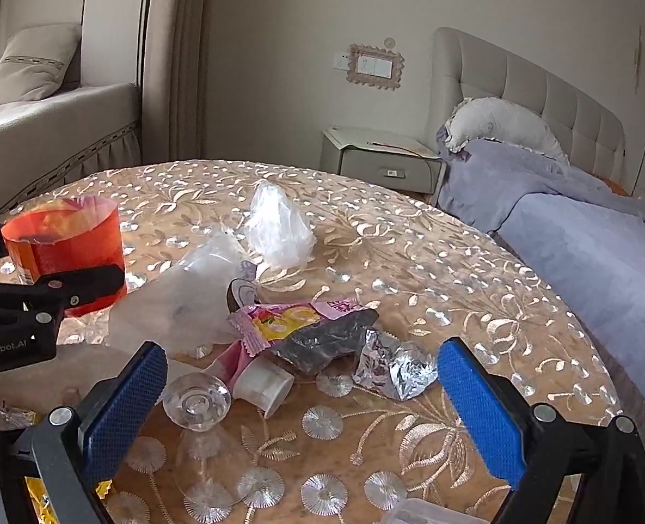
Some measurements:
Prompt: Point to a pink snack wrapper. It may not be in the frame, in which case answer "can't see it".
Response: column 286, row 318

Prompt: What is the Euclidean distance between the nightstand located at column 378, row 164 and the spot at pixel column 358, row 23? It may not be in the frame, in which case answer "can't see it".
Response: The nightstand located at column 378, row 164 and the spot at pixel column 358, row 23 are 703 mm apart.

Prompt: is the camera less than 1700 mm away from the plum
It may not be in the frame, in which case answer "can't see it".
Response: can't see it

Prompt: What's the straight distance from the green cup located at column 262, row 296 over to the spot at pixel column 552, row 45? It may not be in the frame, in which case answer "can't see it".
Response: can't see it

